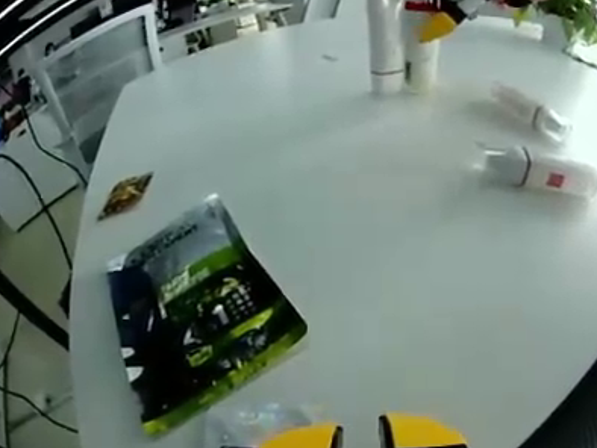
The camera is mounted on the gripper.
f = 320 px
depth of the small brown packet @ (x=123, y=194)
From the lens, the small brown packet @ (x=123, y=194) is about 32.6cm away.
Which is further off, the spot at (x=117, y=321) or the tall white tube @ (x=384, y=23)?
Comparing the tall white tube @ (x=384, y=23) and the spot at (x=117, y=321), the more distant object is the tall white tube @ (x=384, y=23).
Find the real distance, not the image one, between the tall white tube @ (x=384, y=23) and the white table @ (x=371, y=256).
distance from the tall white tube @ (x=384, y=23) to the white table @ (x=371, y=256) is roughly 28.6cm
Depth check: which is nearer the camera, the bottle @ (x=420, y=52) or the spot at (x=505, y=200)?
In the comparison between the bottle @ (x=420, y=52) and the spot at (x=505, y=200), the closer to the camera is the spot at (x=505, y=200).
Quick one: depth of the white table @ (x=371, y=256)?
From the viewpoint of this photo, the white table @ (x=371, y=256) is 20.2cm away.
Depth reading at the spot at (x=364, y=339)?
The spot at (x=364, y=339) appears at a camera distance of 16.2cm.
